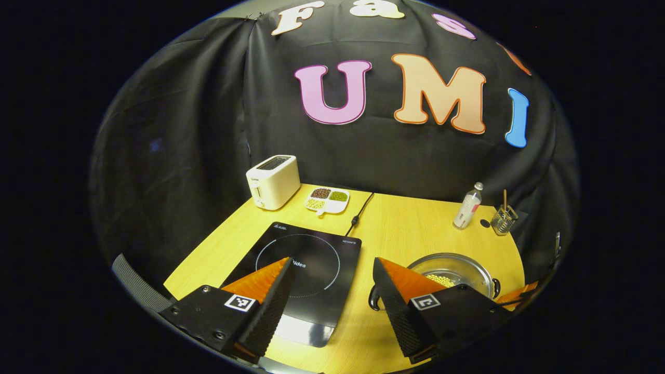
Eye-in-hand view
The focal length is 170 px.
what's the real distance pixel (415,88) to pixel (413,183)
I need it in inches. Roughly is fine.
16 inches
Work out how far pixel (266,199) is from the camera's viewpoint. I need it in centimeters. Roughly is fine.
53 centimeters
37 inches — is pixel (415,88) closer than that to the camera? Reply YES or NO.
YES
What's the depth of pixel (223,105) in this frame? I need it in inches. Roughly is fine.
21 inches
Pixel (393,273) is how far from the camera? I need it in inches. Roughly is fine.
4 inches
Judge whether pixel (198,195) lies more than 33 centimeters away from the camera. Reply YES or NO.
YES
